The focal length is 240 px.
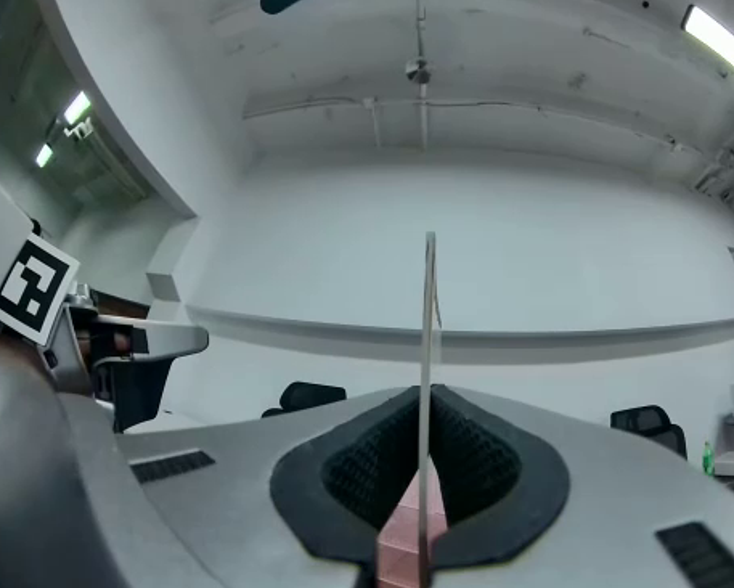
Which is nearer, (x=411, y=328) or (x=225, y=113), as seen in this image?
(x=411, y=328)

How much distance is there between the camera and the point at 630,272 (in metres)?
1.05

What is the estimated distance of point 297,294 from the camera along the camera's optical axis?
1.56 meters

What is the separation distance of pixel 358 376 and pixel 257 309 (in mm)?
773

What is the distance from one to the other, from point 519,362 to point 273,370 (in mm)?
1489

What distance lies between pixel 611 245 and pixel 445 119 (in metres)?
1.69

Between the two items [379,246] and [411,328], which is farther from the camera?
[379,246]

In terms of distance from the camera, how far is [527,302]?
118.8cm

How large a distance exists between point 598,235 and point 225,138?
326.1 cm

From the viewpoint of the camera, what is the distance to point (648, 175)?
1.26m

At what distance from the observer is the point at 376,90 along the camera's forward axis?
1688 mm

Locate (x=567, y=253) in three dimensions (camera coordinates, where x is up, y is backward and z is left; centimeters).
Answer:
(25.2, -123.0, -131.0)

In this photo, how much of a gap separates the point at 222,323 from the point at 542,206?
2.54 meters

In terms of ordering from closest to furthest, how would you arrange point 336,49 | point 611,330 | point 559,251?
point 611,330 < point 559,251 < point 336,49

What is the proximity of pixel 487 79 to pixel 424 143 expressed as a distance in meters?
0.80

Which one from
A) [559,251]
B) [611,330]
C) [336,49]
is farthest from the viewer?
[336,49]

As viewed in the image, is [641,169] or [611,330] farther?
[641,169]

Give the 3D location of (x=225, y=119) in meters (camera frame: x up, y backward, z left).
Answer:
(1.516, -1.848, 1.385)

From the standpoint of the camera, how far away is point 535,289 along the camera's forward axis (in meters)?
1.20

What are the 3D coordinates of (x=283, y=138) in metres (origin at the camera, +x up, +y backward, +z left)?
(1.507, -2.181, 0.906)

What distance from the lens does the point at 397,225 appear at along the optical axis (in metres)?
1.61

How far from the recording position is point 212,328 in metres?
1.78

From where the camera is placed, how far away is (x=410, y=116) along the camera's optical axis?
1.71 metres
